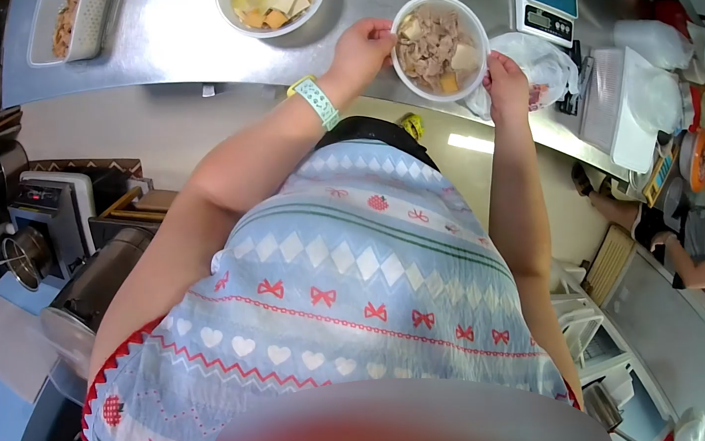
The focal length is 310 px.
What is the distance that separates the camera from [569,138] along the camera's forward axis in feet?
1.849

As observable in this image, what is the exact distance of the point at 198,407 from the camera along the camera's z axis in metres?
0.133

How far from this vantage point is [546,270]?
34.6 centimetres

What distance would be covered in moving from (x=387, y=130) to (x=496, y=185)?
0.187m

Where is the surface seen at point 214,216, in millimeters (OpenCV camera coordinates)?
(-137, -4, 280)

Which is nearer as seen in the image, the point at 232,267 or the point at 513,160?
the point at 232,267

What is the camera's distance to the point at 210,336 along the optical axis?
6.17 inches

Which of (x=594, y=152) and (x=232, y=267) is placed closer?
(x=232, y=267)

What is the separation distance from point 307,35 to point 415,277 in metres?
0.426

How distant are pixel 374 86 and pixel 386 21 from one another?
0.442ft

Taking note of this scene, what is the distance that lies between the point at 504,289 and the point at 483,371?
7.4 cm

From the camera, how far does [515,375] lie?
18.4 cm

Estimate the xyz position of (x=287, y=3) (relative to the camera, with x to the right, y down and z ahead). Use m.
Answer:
(-0.092, -0.323, 0.358)

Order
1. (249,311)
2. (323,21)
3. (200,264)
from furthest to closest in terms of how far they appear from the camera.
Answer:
(323,21) → (200,264) → (249,311)

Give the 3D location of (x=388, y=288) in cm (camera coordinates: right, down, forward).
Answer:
(2.6, 4.8, 21.0)

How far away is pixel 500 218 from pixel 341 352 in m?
0.307

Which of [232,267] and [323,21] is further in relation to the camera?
[323,21]

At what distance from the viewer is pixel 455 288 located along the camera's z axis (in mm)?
219

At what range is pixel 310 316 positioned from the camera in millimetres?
187

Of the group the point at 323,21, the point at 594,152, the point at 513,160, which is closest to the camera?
the point at 513,160

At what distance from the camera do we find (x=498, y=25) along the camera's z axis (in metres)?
0.424

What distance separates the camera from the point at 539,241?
1.161 feet

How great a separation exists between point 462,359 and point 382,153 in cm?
27.9
